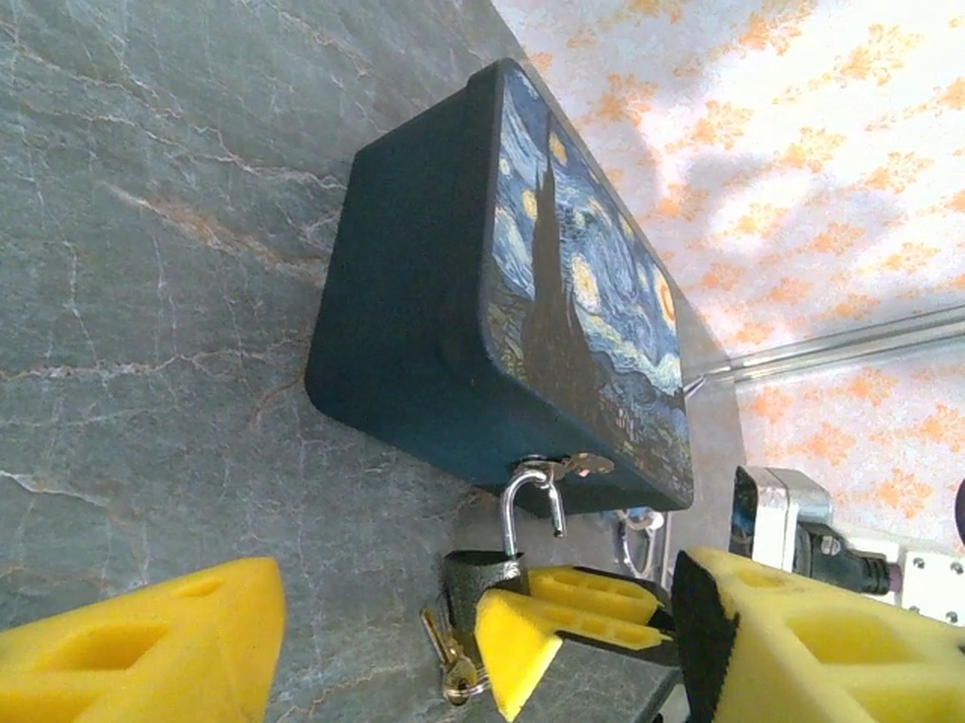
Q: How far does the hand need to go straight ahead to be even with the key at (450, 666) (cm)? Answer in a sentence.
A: In the gripper's forward direction, the gap from the tips to the key at (450, 666) measures 7.8 centimeters.
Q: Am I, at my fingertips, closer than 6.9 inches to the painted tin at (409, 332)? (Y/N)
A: Y
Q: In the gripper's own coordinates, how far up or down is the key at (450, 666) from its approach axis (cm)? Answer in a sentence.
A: For the arm to point straight at the key at (450, 666), its up/down shift in the tool frame is 12.5 centimeters down.
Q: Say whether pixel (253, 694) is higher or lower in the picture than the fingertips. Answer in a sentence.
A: In the picture, pixel (253, 694) appears lower than the fingertips.
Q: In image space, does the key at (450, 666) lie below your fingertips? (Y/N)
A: Y.
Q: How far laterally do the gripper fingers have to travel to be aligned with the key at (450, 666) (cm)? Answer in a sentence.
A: The side offset from the fingertips to the key at (450, 666) works out to 1.2 centimeters left.
